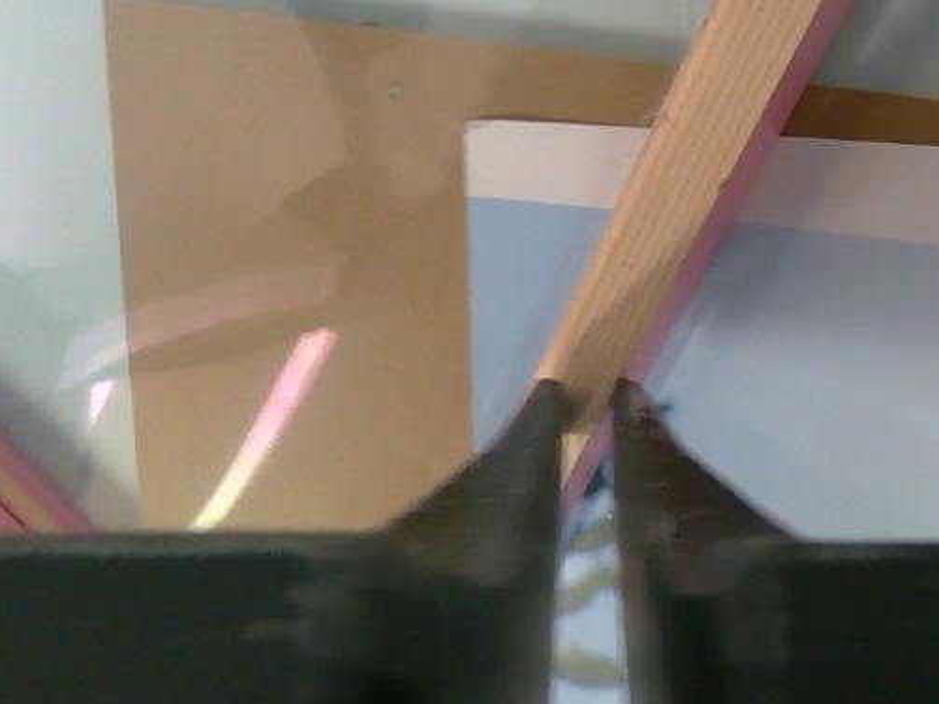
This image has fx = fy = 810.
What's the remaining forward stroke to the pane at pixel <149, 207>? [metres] 0.083 metres.
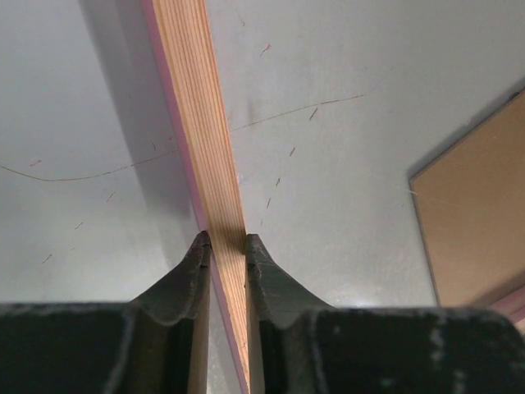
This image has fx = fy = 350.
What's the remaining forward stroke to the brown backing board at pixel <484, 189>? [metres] 0.074 metres.
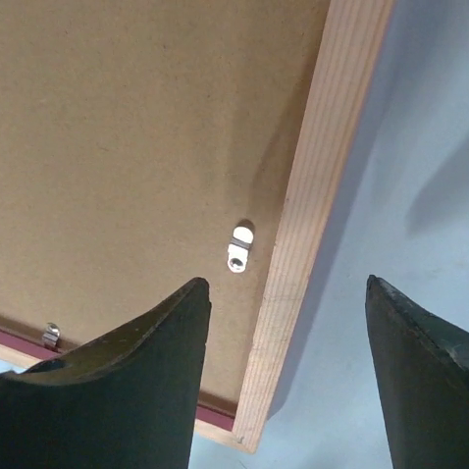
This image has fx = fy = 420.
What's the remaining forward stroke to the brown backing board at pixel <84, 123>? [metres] 0.048 metres.
